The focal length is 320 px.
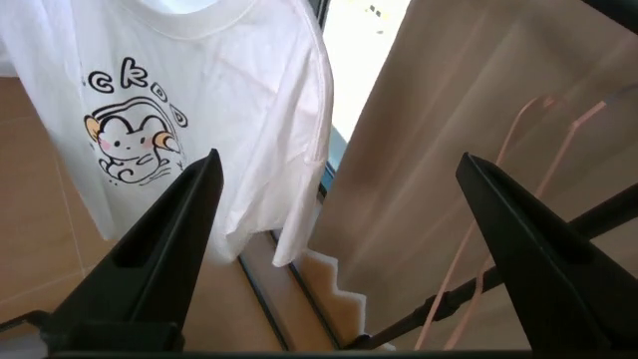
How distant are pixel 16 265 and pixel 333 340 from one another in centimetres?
106.8

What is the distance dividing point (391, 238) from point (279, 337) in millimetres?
554

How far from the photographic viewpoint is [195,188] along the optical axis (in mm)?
120

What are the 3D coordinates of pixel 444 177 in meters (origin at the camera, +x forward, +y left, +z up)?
(0.629, -0.248, 0.002)

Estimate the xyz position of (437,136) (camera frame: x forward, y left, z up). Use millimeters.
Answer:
(583, -217, 76)

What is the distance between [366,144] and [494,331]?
19.02 inches

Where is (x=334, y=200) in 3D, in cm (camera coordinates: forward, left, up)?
(99.7, -5.4, -7.0)

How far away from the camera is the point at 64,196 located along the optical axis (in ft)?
3.921

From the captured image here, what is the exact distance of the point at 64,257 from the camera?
1074 mm

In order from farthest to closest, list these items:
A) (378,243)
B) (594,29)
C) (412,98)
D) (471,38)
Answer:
1. (378,243)
2. (412,98)
3. (471,38)
4. (594,29)

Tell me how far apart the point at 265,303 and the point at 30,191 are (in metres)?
0.963

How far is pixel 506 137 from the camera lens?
0.495 meters

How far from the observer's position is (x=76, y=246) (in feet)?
3.618

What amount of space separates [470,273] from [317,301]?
68.6 cm

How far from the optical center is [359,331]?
45.36 inches

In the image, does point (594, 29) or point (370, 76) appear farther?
point (370, 76)

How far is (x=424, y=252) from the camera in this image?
2.601 ft

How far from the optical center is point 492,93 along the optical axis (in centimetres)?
48.3

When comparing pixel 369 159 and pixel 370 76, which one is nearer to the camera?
pixel 369 159

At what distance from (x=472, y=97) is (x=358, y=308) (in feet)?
3.044

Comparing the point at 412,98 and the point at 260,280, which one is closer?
the point at 412,98

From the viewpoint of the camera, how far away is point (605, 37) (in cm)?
36.2

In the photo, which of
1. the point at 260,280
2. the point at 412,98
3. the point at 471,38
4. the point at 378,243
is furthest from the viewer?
the point at 260,280
